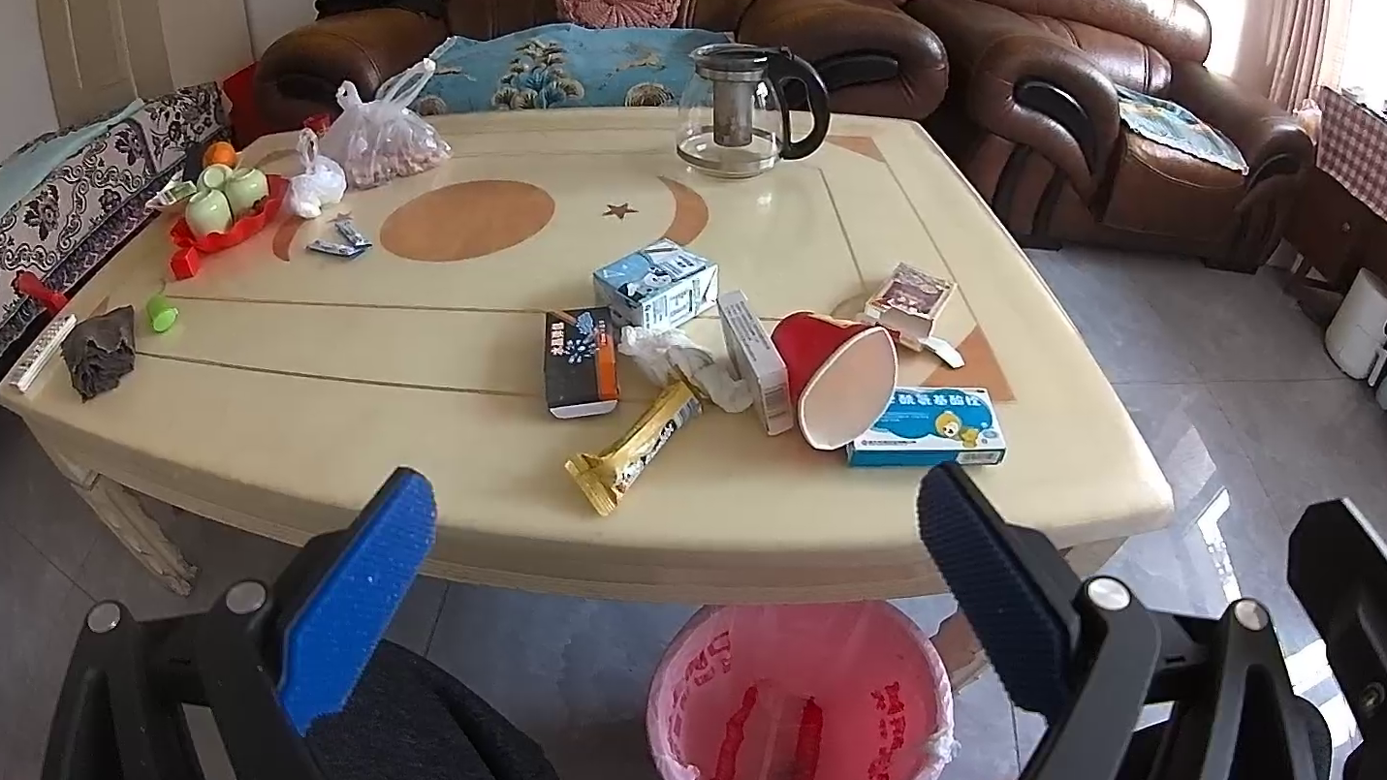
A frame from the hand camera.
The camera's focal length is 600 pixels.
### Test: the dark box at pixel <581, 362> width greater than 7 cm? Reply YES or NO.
NO

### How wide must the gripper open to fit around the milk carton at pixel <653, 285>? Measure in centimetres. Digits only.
9.1

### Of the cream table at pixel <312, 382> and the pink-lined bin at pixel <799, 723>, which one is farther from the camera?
pink-lined bin

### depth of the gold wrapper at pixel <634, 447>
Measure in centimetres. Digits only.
35.4

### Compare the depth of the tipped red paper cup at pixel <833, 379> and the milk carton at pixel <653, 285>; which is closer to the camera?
tipped red paper cup

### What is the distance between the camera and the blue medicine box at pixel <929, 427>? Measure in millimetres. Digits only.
370

